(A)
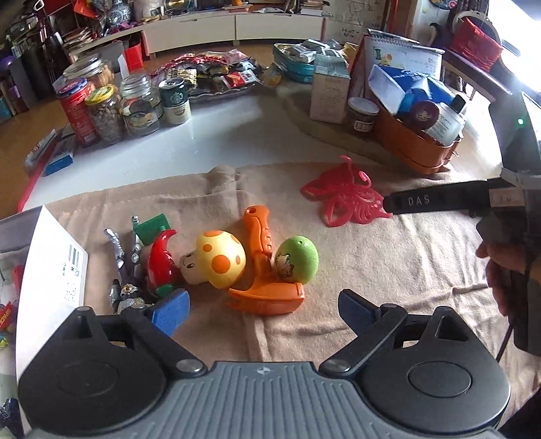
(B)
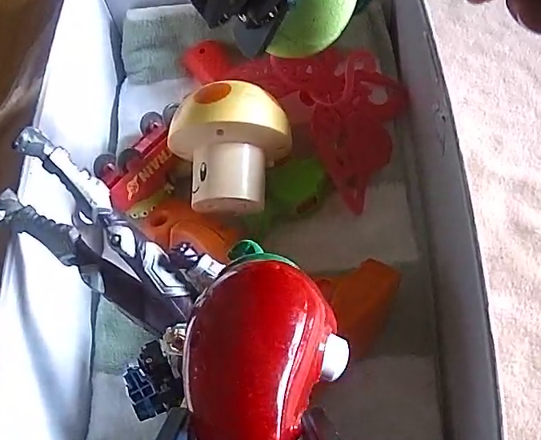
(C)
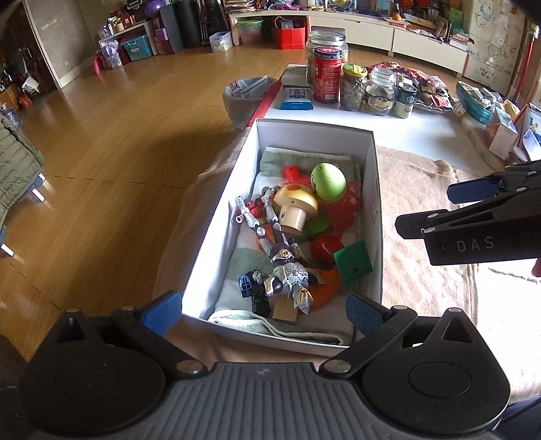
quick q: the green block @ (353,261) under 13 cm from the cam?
no
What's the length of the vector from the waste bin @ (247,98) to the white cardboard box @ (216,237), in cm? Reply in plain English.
Just about 63.1 cm.
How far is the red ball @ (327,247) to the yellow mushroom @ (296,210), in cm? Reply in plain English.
About 6.5 cm.
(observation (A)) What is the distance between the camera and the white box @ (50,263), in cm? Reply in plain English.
The white box @ (50,263) sits about 20.3 cm away.
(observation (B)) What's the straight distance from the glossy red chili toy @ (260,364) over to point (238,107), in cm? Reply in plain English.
About 18.9 cm, straight-line.
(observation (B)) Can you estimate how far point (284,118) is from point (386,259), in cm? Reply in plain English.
Around 9.4 cm.
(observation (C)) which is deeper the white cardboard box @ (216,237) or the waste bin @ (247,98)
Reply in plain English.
It would be the waste bin.
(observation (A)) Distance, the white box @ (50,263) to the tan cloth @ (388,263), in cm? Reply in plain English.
Estimated: 41.4 cm.
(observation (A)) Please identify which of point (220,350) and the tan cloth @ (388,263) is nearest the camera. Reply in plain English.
It's point (220,350).
